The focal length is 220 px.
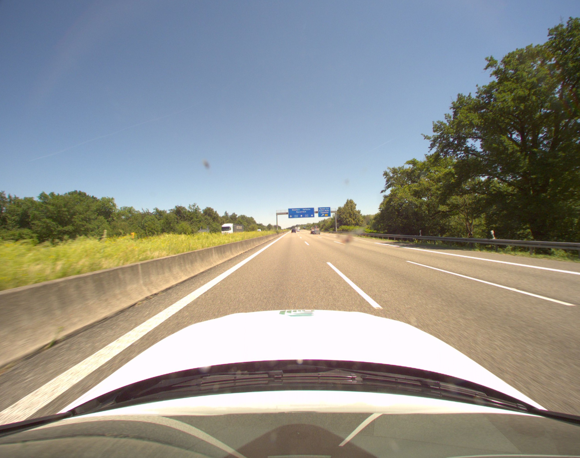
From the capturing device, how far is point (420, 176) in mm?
35106

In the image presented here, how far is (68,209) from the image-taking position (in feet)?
130

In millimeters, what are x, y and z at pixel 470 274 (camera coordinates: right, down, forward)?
(5668, 1492, 6988)

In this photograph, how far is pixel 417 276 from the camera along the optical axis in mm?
6814

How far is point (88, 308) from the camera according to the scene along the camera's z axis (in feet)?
11.6

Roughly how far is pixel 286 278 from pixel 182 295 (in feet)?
9.71

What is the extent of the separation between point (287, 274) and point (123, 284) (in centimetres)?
443

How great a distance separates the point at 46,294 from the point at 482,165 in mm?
22427

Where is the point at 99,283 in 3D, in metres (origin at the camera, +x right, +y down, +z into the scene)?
(-3.47, 0.99, 3.87)

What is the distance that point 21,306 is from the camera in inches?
108

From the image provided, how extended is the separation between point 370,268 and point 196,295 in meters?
6.11

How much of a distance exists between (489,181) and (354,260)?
15.1 metres

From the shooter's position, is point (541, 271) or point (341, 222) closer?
point (541, 271)

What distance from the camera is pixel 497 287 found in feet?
18.0

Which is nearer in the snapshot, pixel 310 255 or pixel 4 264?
pixel 4 264

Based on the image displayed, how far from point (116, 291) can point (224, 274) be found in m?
3.51

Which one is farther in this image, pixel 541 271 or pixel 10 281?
pixel 541 271

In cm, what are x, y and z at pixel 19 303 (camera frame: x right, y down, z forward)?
(-343, 93, 271)

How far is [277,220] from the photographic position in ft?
252

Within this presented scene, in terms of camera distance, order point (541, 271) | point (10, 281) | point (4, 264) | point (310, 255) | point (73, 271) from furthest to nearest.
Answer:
point (310, 255), point (541, 271), point (73, 271), point (4, 264), point (10, 281)

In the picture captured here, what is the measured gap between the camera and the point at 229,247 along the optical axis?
1182 centimetres

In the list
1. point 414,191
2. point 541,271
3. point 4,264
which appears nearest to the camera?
point 4,264

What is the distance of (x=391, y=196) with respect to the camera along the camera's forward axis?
119 feet
